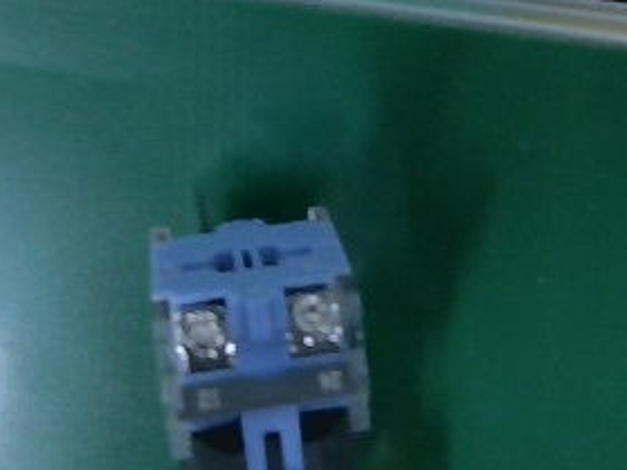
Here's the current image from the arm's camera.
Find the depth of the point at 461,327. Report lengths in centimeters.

That's 18.3 cm.

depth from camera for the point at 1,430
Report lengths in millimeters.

It's roughly 205 mm from the lens.

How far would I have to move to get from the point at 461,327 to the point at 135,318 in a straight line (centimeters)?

About 5.8 cm.

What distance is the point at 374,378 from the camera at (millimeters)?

About 190 mm from the camera.

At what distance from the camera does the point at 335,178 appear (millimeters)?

Depth: 174 mm.

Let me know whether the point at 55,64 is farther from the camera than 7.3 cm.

yes

